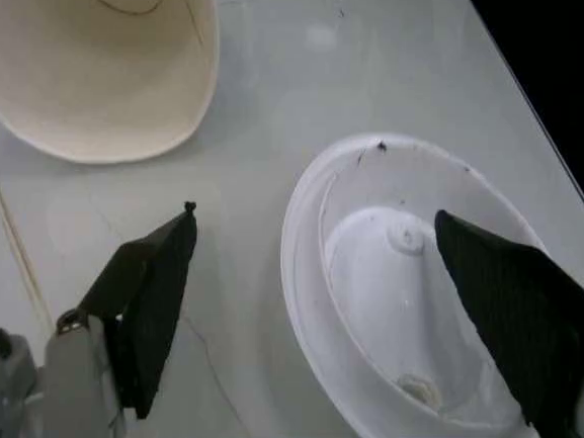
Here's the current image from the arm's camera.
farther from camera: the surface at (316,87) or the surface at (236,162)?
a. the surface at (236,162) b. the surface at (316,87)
b.
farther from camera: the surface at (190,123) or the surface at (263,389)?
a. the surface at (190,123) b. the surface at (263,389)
a.
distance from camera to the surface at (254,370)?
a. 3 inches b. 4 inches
b.
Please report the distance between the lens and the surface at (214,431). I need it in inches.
4 inches
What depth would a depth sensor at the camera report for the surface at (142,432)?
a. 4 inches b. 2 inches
a.
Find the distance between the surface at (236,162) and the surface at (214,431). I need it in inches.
3 inches
